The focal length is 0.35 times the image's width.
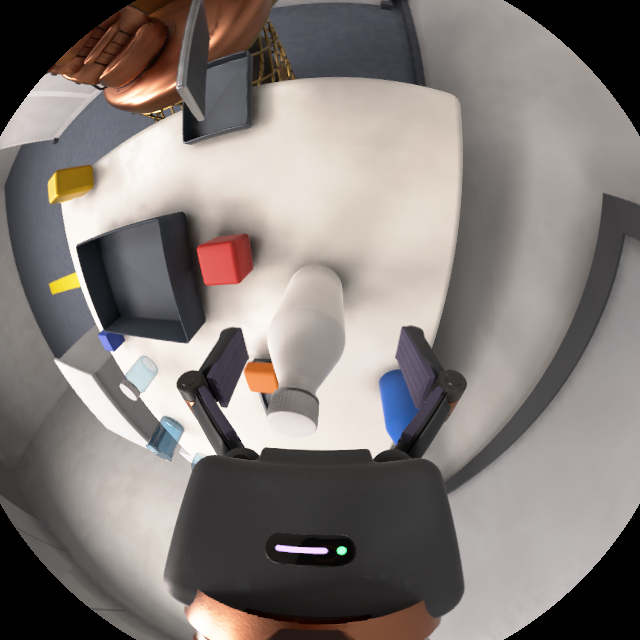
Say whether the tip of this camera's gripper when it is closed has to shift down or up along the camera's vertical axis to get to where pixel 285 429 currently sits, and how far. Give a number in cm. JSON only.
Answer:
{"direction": "down", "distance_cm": 5.4}

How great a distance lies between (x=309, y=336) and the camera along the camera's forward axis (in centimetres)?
16.1

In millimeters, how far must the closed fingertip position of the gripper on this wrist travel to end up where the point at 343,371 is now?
248

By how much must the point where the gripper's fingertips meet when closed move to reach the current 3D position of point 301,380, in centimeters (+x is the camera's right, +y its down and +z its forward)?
(-1.3, 2.5, 0.4)

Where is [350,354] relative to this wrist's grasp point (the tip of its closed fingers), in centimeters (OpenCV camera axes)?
(4.8, 4.1, 21.3)

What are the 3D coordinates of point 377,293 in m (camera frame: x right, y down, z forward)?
(0.077, -0.036, 0.291)

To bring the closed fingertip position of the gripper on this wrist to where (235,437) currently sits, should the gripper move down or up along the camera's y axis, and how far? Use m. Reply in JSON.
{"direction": "down", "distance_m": 0.031}

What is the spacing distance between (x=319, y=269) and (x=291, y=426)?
18.2cm

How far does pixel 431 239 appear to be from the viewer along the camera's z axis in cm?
24.5

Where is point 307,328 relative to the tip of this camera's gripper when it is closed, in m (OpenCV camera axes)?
(-0.010, -0.008, 0.029)

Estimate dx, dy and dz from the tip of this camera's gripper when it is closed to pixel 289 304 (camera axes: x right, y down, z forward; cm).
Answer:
(-2.7, -2.7, 5.1)

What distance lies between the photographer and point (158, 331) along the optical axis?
11.84 inches

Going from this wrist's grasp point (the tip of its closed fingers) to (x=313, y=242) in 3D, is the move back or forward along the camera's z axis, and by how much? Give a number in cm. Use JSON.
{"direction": "forward", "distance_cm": 12.4}

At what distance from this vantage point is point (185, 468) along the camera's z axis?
202.1cm

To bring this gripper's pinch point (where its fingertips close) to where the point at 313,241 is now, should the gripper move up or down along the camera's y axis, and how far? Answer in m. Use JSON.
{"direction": "up", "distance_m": 0.109}

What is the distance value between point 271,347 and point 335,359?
52 mm

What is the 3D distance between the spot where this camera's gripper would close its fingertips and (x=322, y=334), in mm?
30

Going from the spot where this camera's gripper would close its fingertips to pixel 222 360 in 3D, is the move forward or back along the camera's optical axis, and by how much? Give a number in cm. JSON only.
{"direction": "back", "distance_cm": 3.1}

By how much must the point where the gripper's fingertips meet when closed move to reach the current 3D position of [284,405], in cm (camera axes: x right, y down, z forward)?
(-2.1, 3.5, -1.7)

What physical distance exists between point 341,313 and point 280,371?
83mm
